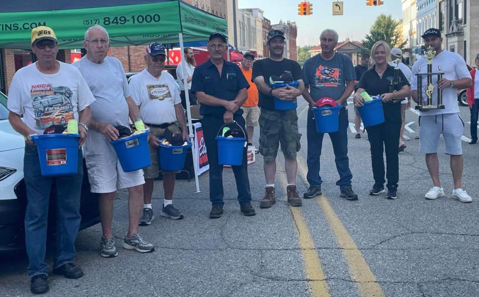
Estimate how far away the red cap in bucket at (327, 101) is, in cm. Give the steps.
Edge pixels: (315, 103), (336, 102)
Real size ≈ 25.2 cm
Size in pixels = √((336 − 315)² + (103 − 102)²) = 21 px
Focal length ≈ 590 px
Distance = focal length × real size / size in pixels = 590 × 25.2 / 21 = 708.0 cm
